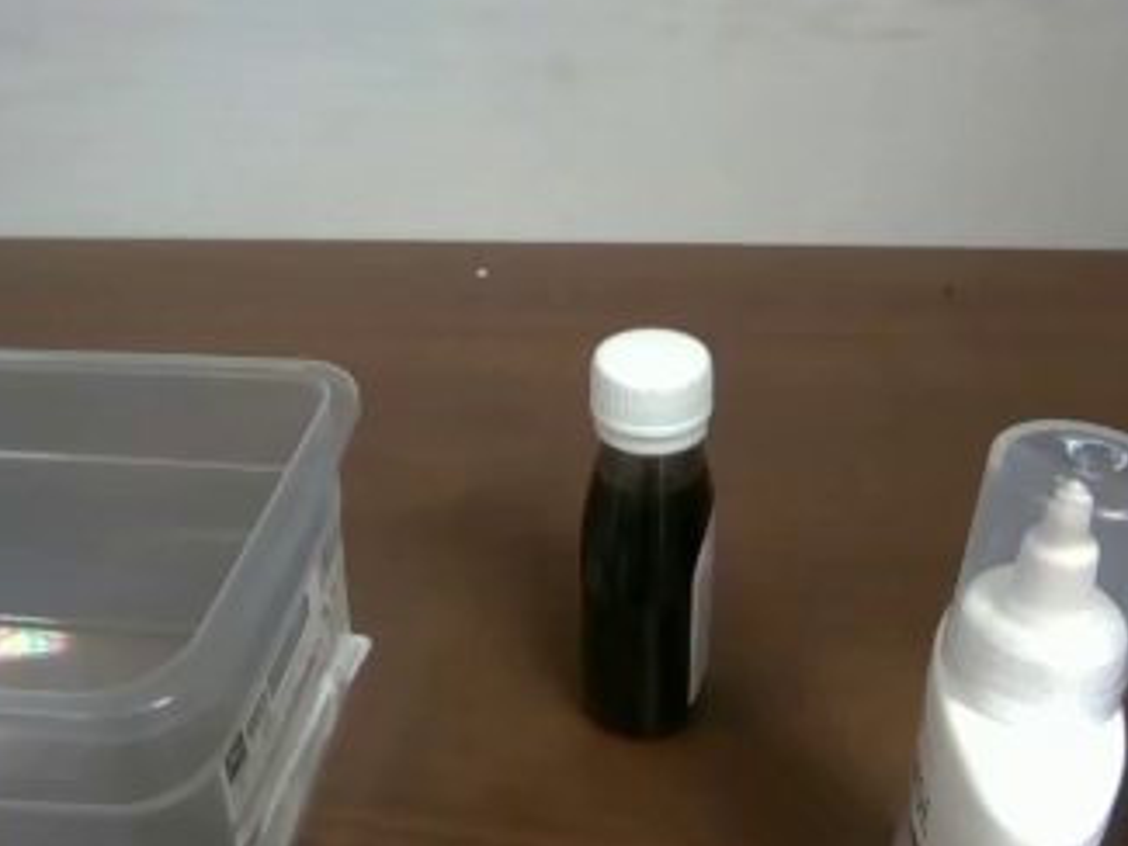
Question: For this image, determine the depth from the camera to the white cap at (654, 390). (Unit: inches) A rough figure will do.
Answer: Roughly 11in from the viewpoint.

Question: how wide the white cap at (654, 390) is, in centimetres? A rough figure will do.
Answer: Somewhere near 3cm.

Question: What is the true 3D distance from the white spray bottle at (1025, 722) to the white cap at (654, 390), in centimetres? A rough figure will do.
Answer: About 11cm.

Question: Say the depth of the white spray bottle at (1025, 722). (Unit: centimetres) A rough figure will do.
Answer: Somewhere near 18cm.

